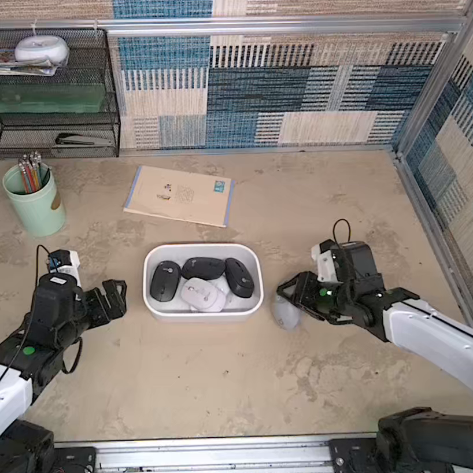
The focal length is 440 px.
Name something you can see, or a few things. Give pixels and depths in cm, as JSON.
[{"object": "white oval device on shelf", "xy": [54, 49], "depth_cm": 89.4}, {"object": "beige open book", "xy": [156, 192], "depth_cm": 112.9}, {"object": "coloured pencils bunch", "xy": [33, 174], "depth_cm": 97.5}, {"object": "black wire mesh shelf", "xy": [69, 113], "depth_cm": 95.0}]
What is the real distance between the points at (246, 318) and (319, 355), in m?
0.158
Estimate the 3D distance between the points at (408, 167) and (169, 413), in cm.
92.7
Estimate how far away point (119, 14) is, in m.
0.954
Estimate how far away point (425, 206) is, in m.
1.158
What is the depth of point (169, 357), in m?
0.875
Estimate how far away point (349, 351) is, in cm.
87.9
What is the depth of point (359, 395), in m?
0.829
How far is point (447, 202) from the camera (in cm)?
108.0
